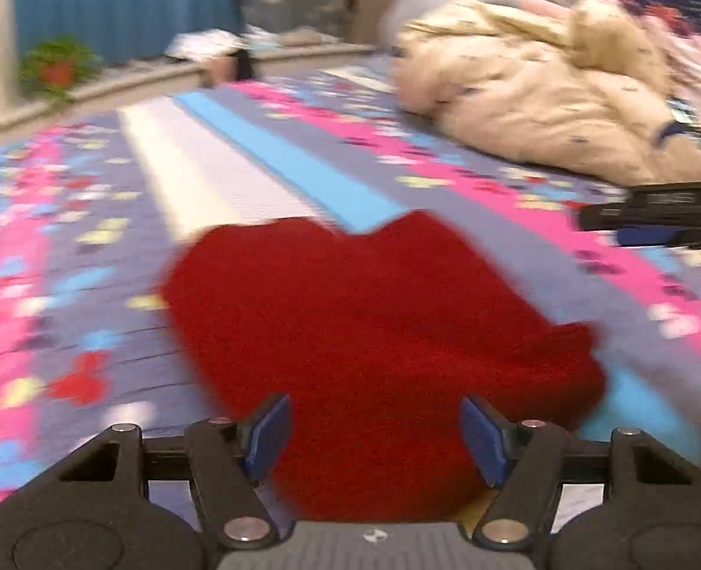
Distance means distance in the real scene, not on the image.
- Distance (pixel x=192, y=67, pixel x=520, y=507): 2244 mm.
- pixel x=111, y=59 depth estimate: 2069 mm.
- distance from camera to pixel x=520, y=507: 63 mm.
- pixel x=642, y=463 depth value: 75 mm.
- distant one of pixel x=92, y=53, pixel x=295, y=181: Pixel x=92, y=53.
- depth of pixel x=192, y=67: 1850 mm.
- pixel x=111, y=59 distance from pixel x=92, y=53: 437 mm.
